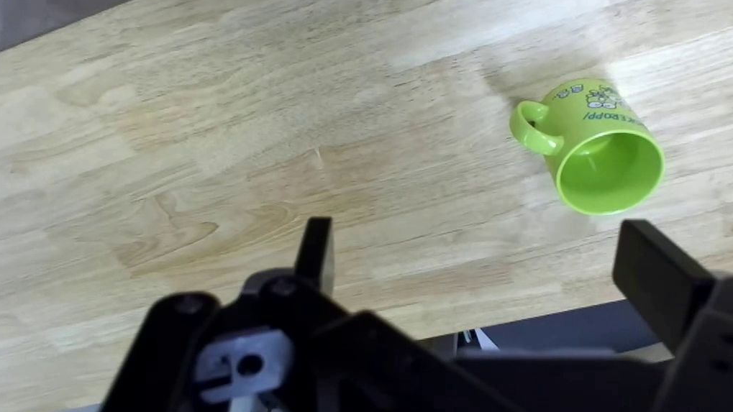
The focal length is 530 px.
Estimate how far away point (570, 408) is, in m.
0.08
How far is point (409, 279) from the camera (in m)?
0.64
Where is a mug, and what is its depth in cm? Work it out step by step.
Pixel: (582, 129)
Opposite edges: (549, 92), (635, 204)
Apparent size = √((635 − 549)² + (204 − 92)²) = 141 px
Physical size ≈ 12.3 cm
Depth = focal length × physical size ÷ apparent size = 530 × 12.3 ÷ 141 = 46.2 cm
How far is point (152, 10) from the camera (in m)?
0.46
